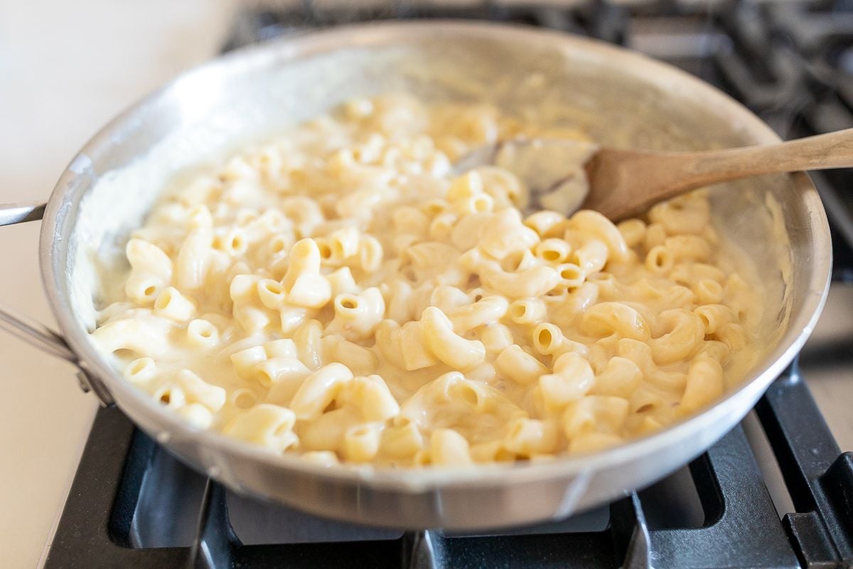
Query: Figure out the length of the pasta in pan located at 419,300. I need it in inches. Digits only.
Result: 9.6
Query: Tell me the distance between the camera and the pasta in pan located at 419,300. I need it in inches. Digits only.
Result: 16.6
